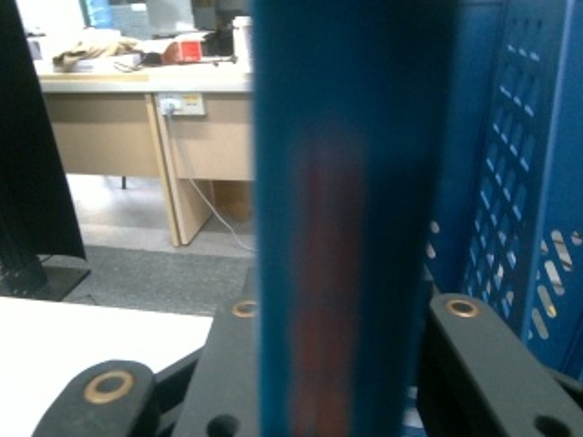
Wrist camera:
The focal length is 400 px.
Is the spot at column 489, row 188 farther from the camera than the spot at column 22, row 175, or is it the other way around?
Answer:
spot at column 22, row 175
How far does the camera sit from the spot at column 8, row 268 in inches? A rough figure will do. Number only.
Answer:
55
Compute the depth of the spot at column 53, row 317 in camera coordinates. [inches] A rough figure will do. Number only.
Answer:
16
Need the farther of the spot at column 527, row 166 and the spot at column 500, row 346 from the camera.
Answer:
spot at column 527, row 166
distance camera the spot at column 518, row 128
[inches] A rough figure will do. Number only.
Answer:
6
